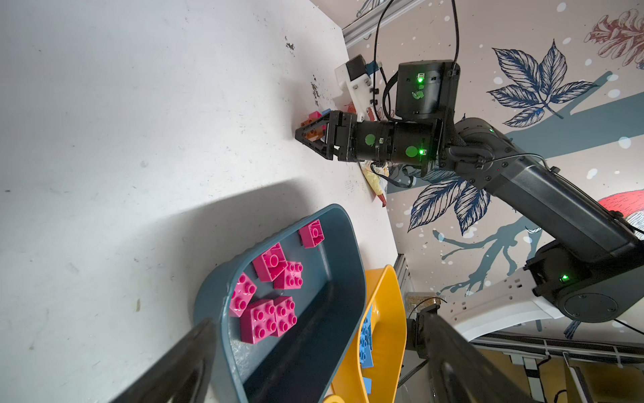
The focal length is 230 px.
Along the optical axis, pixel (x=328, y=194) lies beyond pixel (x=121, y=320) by 284 mm.
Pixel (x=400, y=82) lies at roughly 280 mm from the camera.
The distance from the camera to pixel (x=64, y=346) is 140 mm.
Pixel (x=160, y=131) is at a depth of 209 mm.
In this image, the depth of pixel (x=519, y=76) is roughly 561 mm.
